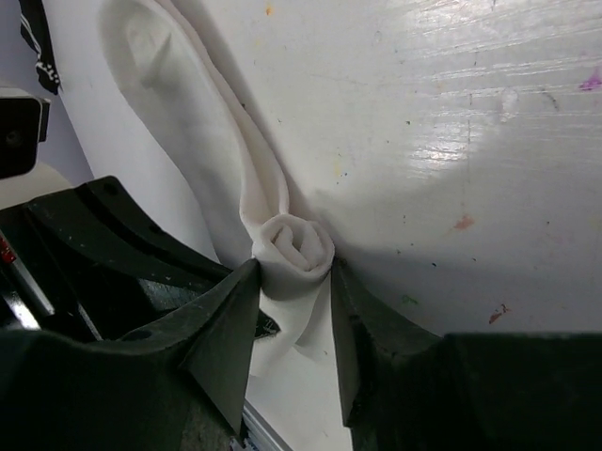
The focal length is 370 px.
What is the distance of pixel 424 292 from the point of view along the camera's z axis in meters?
0.12

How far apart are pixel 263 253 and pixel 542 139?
95 millimetres

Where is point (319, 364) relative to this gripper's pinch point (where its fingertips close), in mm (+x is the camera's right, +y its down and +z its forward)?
(11, 58, 52)

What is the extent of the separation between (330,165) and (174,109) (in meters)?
0.10

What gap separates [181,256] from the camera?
0.18 m

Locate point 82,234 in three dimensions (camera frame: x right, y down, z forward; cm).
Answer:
(-10.2, 0.5, 16.6)

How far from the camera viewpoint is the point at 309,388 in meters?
0.23

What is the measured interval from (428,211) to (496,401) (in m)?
0.08

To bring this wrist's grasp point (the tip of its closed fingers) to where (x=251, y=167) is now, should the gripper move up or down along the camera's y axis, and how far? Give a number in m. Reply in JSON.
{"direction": "up", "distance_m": 0.041}

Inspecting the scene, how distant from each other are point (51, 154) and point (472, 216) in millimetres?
638

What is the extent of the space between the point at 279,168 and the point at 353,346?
8.9 centimetres

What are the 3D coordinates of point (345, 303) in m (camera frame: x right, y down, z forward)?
(0.010, 0.022, 0.101)

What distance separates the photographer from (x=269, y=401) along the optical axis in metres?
0.30

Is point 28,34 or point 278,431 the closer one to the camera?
point 278,431

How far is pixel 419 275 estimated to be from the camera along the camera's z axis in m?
0.12

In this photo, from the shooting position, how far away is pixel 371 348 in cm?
6.5

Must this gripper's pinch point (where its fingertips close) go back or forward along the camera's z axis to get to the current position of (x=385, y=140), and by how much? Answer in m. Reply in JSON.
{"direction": "back", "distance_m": 0.042}

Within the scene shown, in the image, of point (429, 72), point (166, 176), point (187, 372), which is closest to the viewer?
point (187, 372)

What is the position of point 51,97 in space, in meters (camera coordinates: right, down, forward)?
(-0.379, -0.186, 0.537)

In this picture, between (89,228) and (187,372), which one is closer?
(187,372)

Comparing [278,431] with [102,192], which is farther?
[278,431]

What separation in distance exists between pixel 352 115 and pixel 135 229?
130mm

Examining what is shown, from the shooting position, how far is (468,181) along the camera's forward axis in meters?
0.09

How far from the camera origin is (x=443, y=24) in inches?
3.21

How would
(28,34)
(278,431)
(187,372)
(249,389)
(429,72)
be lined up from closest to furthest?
1. (187,372)
2. (429,72)
3. (278,431)
4. (249,389)
5. (28,34)

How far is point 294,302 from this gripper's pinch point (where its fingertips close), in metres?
0.01

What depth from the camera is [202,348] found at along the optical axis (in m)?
0.08
